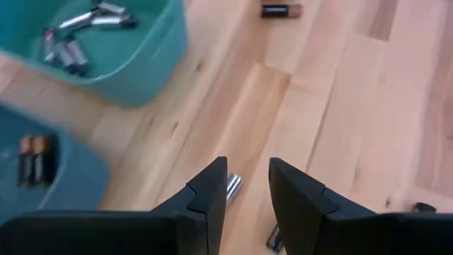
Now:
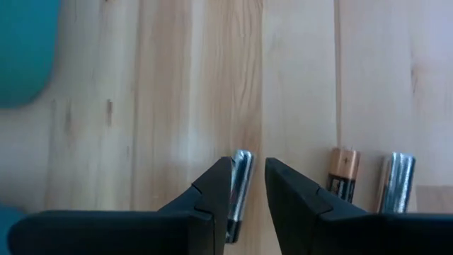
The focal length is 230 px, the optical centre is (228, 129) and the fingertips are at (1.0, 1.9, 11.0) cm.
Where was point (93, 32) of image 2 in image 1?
[184, 84]
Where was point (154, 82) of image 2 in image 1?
[205, 122]
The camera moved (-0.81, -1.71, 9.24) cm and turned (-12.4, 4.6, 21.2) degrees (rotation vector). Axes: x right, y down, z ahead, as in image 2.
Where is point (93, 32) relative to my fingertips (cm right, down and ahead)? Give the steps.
In image 1: (184, 84)
Lens distortion: small
Without the rotation = (184, 84) rotated by (12.4, -4.6, -21.2) degrees = (137, 54)
Disparity in x = 137 - 93 = 44 px
Pixels from centre = 137 - 228 = -91 px
Depth = (focal length · move right - pixels from centre · move ahead) / disparity = (230 · (-0.81) - (-91) · 9.24) / 44 = (-186.3 - (-840.84)) / 44 = 654.54 / 44 = 14.9 cm
Right of the camera ≈ -8.9 cm
Down from the camera ≈ -6.4 cm
Offset = (right, down, depth) - fingertips = (-8.9, -6.4, 14.9) - (1.0, 1.9, 11.0) = (-9.9, -8.3, 3.9) cm
Between the fingers? no
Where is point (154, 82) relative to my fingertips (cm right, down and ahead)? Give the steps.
In image 1: (205, 122)
Lens distortion: small
Without the rotation = (205, 122) rotated by (12.4, -4.6, -21.2) degrees = (175, 85)
Disparity in x = 175 - 154 = 21 px
Pixels from centre = 175 - 228 = -53 px
Depth = (focal length · move right - pixels from centre · move ahead) / disparity = (230 · (-0.81) - (-53) · 9.24) / 21 = (-186.3 - (-489.72)) / 21 = 303.42 / 21 = 14.4 cm
Right of the camera = (x - centre x) · depth / focal length = (154 - 228) · 14.4 / 230 = -4.6 cm
Down from the camera = (y - centre y) · depth / focal length = (82 - 129) · 14.4 / 230 = -2.9 cm
Offset = (right, down, depth) - fingertips = (-4.6, -2.9, 14.4) - (1.0, 1.9, 11.0) = (-5.6, -4.8, 3.4) cm
Between the fingers? no
